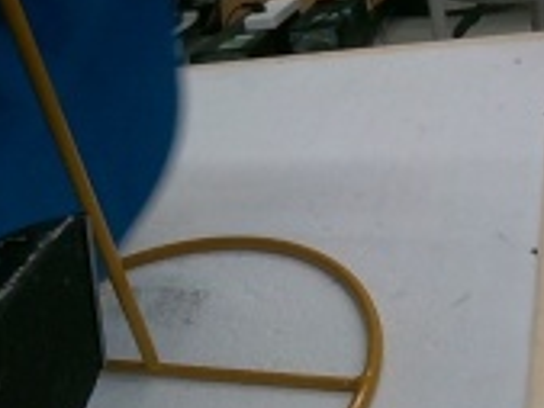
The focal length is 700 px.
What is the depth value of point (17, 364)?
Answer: 0.08 meters
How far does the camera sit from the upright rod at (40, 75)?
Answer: 0.19 meters
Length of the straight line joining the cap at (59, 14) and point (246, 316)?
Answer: 0.12 meters
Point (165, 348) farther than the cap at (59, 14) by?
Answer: 0.06 meters
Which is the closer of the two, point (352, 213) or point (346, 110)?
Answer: point (352, 213)
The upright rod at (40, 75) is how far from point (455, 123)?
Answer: 0.24 meters
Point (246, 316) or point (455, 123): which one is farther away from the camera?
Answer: point (455, 123)
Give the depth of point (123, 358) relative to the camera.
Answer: 0.25 meters
